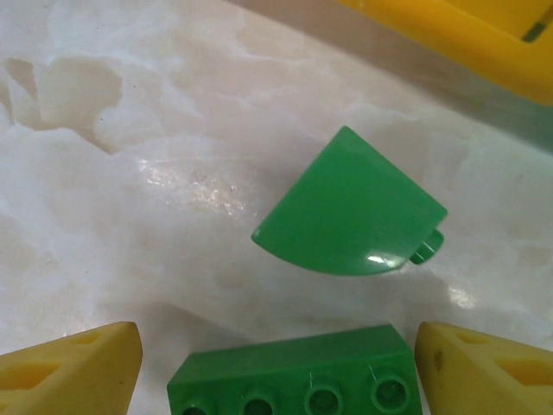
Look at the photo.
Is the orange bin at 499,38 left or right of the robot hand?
Right.
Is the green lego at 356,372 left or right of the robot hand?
Right.
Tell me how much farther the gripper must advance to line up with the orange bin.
Approx. 0.7 cm.
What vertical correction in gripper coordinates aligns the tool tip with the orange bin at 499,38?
Up: 7.4 cm.
